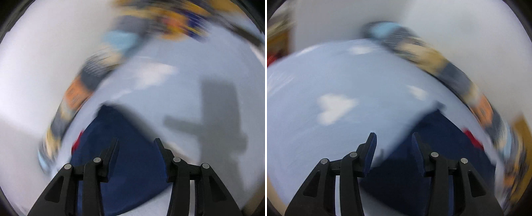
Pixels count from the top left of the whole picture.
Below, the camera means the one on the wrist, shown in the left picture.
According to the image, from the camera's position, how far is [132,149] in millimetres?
220

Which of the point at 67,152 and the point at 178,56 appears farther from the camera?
the point at 67,152

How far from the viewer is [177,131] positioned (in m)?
0.191

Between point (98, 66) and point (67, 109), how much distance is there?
0.326m

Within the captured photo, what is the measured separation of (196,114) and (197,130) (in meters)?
0.032

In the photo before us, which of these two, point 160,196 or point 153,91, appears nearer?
point 160,196

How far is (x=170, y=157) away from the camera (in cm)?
7.9

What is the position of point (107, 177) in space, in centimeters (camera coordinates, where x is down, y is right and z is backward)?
(4.7, -2.0, -6.3)

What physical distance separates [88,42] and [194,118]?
108.0 centimetres

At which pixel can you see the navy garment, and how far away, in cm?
(132, 158), 20.9 cm

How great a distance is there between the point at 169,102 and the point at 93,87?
1.458ft

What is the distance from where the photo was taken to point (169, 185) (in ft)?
0.474

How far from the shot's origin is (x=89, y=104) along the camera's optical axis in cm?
52.9

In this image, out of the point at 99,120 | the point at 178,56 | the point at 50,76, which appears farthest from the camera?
the point at 50,76

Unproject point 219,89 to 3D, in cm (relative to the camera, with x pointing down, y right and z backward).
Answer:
(-5.2, 18.3, -15.8)

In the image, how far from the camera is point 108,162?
0.251 feet

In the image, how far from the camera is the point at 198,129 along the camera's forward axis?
0.541 feet

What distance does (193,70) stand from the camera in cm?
21.5
